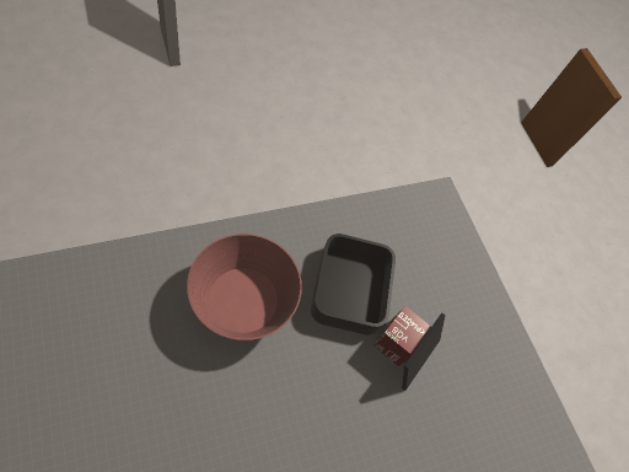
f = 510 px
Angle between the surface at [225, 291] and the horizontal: 0°
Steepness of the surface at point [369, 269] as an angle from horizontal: 0°
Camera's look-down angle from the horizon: 61°
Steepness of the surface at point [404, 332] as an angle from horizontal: 0°
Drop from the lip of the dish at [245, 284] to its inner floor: 0.058 metres
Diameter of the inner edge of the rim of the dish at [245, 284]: 0.145 metres
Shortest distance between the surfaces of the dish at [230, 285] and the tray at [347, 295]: 0.027 metres
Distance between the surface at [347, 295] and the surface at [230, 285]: 0.171 metres
